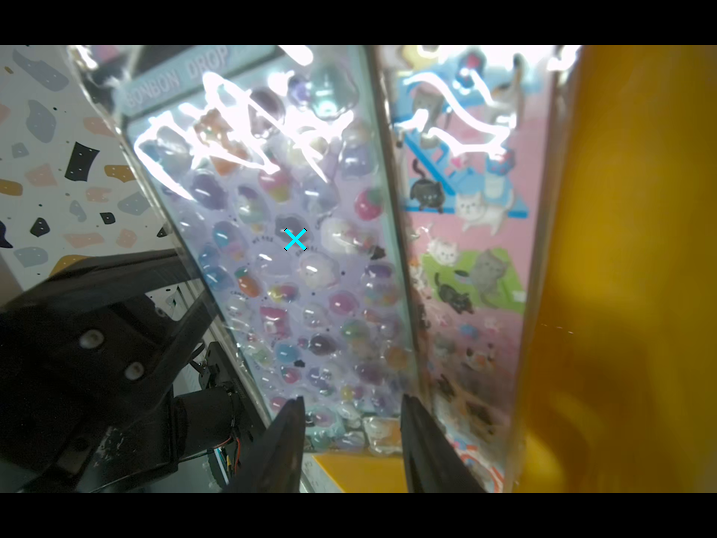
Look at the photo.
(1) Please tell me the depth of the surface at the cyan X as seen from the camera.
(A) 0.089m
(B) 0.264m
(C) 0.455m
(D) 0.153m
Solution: (A) 0.089m
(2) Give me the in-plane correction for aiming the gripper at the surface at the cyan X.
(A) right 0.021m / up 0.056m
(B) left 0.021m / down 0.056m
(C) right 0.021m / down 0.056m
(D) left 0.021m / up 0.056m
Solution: (D) left 0.021m / up 0.056m
